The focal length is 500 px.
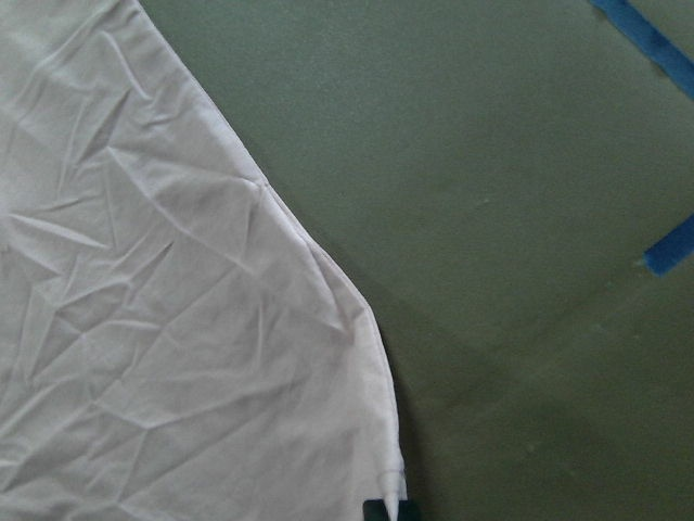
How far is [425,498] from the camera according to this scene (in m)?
0.184

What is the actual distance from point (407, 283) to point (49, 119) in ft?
0.605

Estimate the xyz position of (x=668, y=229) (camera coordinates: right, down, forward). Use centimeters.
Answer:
(11.7, -1.1, 18.2)

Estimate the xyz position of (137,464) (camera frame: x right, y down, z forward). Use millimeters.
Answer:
(-86, 84, 204)

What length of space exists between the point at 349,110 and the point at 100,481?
0.607ft

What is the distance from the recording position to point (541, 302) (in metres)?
0.187

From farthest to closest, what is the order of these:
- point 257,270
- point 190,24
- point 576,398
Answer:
point 190,24 → point 257,270 → point 576,398

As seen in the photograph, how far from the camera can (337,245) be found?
20.3 cm

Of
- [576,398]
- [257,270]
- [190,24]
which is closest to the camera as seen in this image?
[576,398]

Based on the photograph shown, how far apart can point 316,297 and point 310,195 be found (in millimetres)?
43

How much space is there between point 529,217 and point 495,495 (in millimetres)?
103

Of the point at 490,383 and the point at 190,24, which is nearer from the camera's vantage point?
the point at 490,383

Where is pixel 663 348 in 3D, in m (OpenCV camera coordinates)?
(0.111, 0.032, 0.177)

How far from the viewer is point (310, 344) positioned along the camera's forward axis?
19.9 cm

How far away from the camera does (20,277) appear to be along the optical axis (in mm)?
226

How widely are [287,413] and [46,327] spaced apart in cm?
11.6

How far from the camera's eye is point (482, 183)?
0.646 feet

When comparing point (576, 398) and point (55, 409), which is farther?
point (55, 409)

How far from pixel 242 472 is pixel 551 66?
0.659 ft

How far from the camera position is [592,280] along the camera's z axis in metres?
0.185

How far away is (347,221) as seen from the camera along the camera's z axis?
0.204 metres

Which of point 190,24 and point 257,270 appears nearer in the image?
point 257,270

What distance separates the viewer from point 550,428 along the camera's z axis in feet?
0.591
